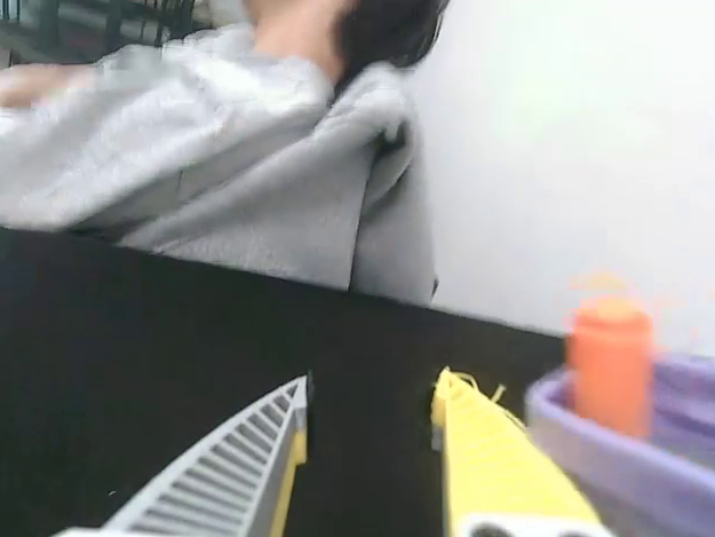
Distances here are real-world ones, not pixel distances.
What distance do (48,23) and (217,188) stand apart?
68.9 cm

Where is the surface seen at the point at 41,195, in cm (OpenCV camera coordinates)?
(-26.2, -6.1, 42.9)

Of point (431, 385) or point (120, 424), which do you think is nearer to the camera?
point (120, 424)

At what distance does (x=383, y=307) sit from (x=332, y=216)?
0.103 m

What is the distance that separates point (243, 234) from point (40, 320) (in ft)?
0.637

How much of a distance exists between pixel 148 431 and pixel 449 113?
1.254 metres

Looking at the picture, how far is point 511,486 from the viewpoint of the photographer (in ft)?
0.281

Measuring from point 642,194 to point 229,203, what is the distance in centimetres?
70.2

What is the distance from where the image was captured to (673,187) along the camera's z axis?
2.664 feet

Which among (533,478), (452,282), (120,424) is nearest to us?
(533,478)

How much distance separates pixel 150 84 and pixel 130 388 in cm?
24.4

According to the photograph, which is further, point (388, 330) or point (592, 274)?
point (592, 274)

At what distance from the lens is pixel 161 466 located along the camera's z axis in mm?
289

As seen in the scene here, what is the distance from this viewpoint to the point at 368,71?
57.5 cm

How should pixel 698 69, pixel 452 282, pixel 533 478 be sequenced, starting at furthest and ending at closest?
pixel 452 282, pixel 698 69, pixel 533 478

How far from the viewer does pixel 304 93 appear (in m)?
0.511

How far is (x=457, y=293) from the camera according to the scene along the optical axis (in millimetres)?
1238

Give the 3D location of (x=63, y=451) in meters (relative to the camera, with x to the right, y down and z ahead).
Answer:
(-0.156, 0.097, 0.274)

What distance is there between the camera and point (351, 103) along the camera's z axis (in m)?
0.462

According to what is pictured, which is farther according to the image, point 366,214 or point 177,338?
point 366,214

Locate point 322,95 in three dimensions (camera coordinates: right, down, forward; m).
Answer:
(-0.036, -0.174, 0.523)

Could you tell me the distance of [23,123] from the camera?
0.433 metres

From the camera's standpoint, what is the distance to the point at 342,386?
0.389 m
